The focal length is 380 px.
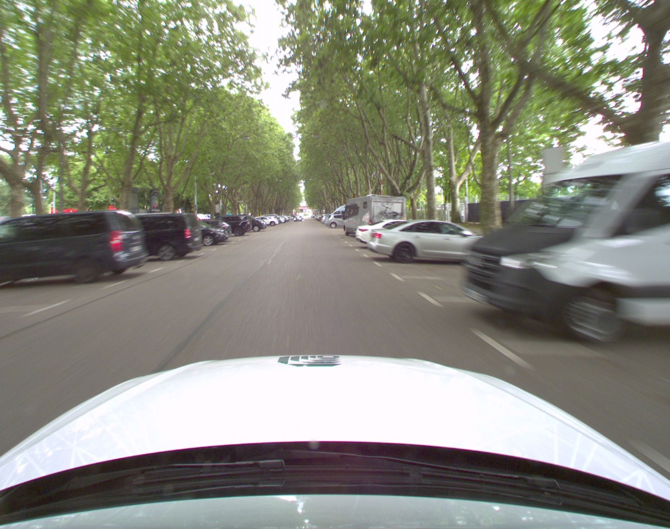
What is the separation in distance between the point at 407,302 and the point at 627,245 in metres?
3.14

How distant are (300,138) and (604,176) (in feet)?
157

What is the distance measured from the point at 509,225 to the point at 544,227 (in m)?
0.80

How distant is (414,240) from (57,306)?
9773mm

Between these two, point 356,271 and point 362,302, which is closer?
point 362,302

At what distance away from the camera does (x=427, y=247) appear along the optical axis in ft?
41.5

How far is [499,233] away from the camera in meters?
5.75

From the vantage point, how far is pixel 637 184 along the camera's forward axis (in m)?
4.85

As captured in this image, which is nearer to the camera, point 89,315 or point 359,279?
point 89,315

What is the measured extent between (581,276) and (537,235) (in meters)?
0.66

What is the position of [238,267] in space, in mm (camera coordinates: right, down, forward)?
(-3049, 80, 11589)

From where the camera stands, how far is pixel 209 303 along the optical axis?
671 cm

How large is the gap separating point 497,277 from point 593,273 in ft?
3.42

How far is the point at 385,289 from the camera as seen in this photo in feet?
25.9

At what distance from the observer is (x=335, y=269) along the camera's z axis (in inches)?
421

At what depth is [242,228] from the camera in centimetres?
3174

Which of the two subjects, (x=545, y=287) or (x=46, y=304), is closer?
(x=545, y=287)

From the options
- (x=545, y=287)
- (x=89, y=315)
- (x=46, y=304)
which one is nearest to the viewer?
(x=545, y=287)

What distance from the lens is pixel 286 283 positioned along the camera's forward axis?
8.63m

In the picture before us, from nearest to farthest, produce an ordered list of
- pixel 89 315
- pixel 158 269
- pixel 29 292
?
pixel 89 315, pixel 29 292, pixel 158 269

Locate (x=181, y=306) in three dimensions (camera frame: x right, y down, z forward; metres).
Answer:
(-2.67, 0.71, 6.43)

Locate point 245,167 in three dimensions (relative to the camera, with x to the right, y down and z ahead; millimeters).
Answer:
(-11727, -12278, 46597)

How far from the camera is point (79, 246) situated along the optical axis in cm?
928
